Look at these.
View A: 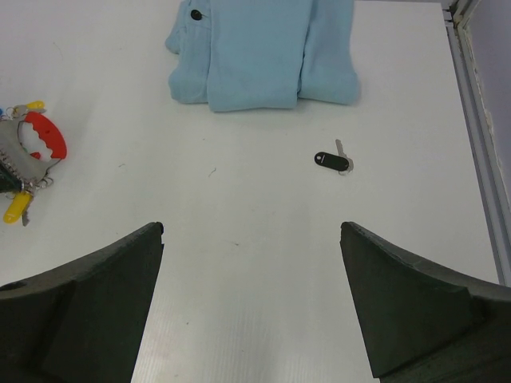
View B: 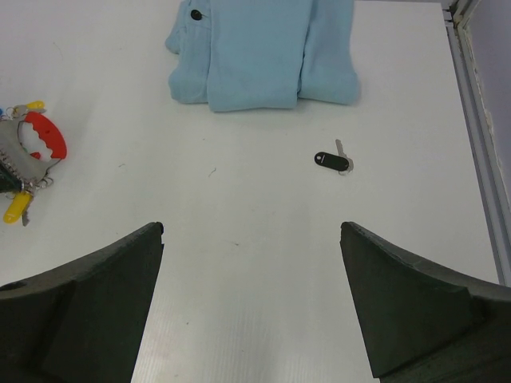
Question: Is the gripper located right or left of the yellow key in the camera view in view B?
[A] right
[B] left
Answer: A

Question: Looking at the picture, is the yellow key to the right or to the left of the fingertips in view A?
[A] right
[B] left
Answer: B

